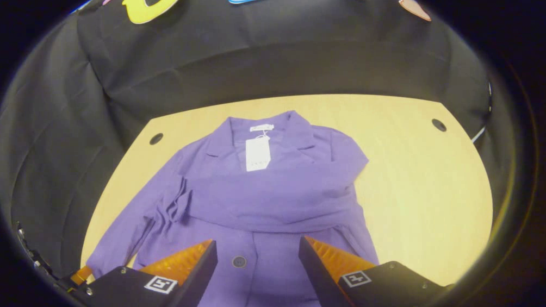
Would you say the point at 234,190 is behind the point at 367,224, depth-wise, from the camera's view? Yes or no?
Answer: yes
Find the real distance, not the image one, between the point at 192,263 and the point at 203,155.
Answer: 0.321 meters
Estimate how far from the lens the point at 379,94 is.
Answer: 0.495 meters
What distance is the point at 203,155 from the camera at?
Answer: 0.379 meters
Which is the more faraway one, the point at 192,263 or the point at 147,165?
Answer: the point at 147,165
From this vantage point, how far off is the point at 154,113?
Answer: 0.675 meters
